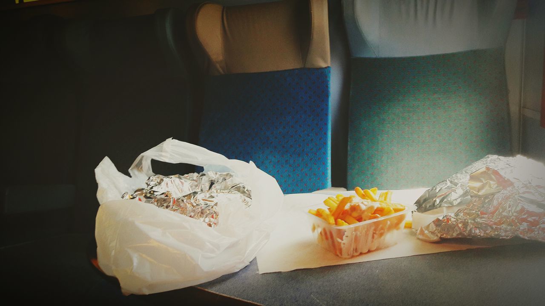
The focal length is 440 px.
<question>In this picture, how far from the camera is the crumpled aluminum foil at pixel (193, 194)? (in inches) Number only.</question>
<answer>27.2</answer>
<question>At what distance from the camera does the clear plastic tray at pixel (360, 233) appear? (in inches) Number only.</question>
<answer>23.9</answer>
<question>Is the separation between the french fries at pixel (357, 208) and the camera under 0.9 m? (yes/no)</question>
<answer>yes</answer>
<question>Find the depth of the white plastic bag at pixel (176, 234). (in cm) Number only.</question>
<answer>58.9</answer>
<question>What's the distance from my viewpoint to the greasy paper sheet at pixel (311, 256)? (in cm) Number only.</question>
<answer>62.5</answer>
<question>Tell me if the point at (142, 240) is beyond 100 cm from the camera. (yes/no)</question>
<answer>no</answer>
